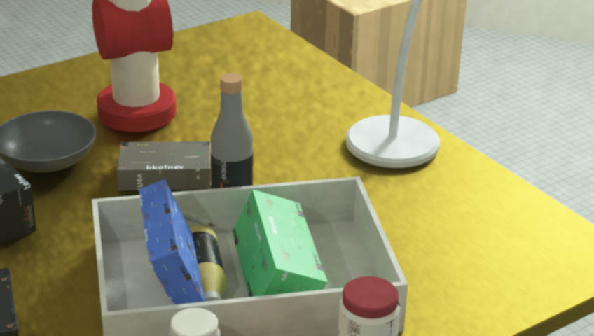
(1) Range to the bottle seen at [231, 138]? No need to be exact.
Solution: about 1.6 m
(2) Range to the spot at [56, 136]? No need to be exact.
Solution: about 1.9 m
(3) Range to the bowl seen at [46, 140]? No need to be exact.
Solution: about 1.9 m
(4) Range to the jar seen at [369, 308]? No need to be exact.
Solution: about 1.4 m
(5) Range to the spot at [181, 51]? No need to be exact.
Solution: about 2.2 m
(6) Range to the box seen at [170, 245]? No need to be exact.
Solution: about 1.4 m
